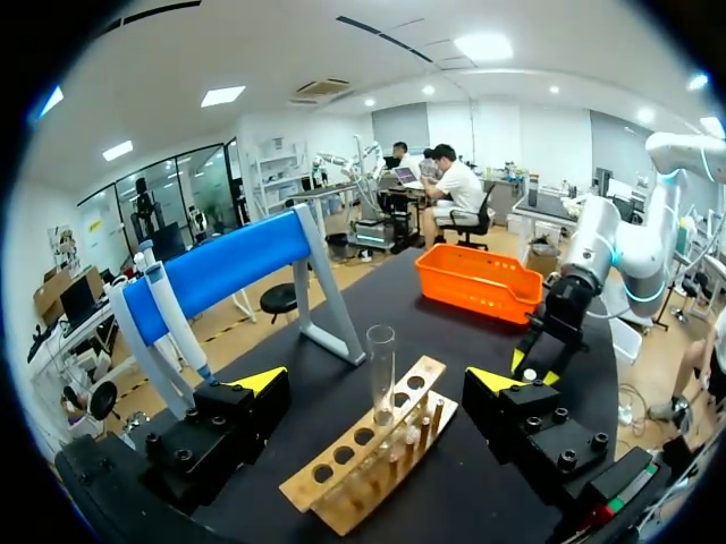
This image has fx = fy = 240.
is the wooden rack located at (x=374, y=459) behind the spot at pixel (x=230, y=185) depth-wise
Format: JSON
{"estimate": false}

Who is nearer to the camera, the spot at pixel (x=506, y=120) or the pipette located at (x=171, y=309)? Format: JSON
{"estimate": "pipette located at (x=171, y=309)"}

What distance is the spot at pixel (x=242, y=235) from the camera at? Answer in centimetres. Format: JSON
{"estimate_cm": 26.3}

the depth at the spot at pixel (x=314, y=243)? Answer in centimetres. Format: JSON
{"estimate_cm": 33.6}

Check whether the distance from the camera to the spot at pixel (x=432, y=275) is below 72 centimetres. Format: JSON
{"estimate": true}

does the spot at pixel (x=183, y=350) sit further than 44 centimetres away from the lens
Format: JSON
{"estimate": false}

